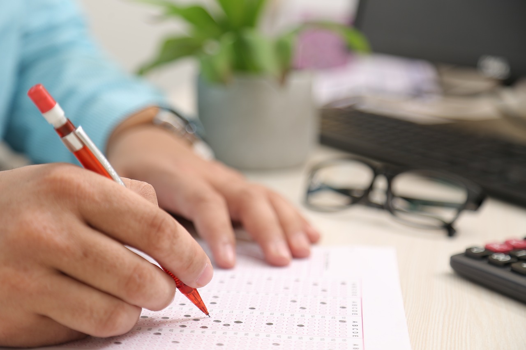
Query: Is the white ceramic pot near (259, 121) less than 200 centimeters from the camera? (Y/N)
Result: Y
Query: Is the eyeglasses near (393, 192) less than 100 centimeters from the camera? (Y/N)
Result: Y
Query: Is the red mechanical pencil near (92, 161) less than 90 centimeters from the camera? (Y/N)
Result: Y
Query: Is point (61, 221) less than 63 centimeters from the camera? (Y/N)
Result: Y
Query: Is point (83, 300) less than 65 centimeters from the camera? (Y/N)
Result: Y
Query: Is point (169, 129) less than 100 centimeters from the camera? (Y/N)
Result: Y
